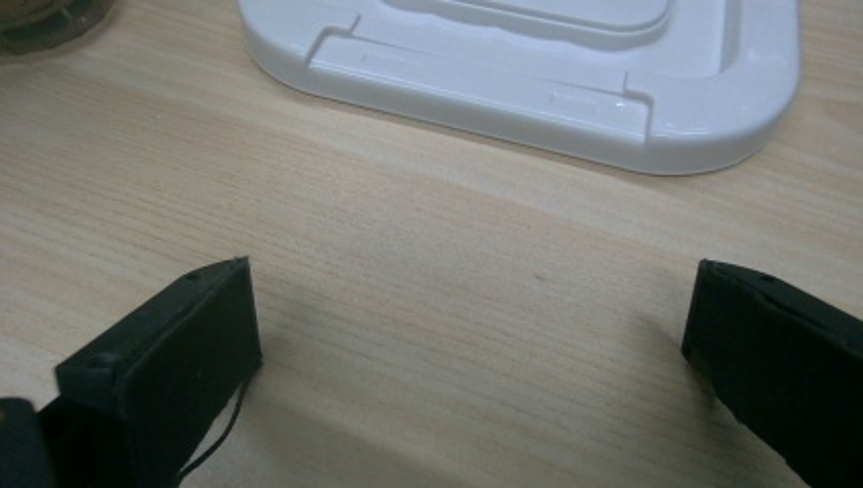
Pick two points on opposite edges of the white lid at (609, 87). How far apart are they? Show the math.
True size ≈ 13.9 cm
Opposite edges: (292, 87), (794, 87)
Size in pixels = 794 - 292 = 502 px
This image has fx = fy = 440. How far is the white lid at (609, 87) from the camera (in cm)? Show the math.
Depth = focal length * true size / size in pixels = 440 * 13.9 / 502 = 12.2 cm
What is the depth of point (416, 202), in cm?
11.4
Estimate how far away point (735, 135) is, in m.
0.11
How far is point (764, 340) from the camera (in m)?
0.07
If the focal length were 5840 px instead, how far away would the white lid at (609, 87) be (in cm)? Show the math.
Depth = focal length * true size / size in pixels = 5840 * 13.9 / 502 = 161.7 cm
